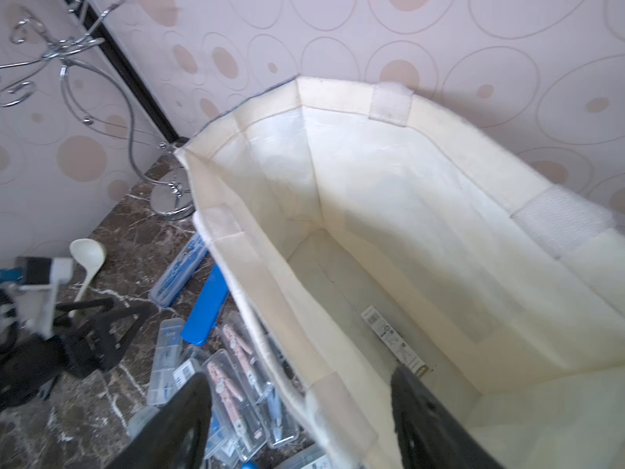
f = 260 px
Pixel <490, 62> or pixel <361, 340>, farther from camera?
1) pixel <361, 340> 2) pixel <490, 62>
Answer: 1
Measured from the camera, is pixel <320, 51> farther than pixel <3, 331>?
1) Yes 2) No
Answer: 1
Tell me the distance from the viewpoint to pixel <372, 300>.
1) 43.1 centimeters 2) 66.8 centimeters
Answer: 1
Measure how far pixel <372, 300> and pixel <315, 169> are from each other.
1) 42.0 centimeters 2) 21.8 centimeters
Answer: 2
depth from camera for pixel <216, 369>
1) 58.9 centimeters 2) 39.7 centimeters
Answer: 2
